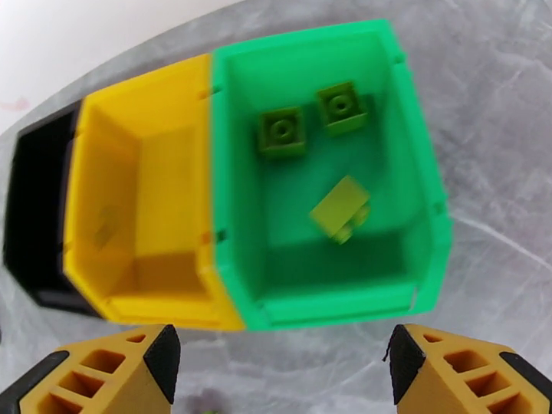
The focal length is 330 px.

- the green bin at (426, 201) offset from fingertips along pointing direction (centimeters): 7
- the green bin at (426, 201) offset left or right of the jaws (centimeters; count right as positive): 7
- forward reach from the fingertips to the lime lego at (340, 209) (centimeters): 10
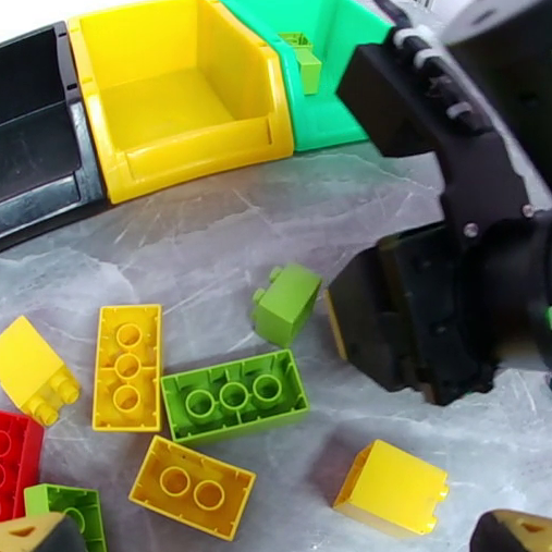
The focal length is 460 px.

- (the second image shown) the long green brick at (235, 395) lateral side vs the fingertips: left
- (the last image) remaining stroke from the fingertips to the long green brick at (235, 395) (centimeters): 12
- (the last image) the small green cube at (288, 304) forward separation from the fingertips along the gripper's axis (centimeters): 14
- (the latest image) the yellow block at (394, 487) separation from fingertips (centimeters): 11
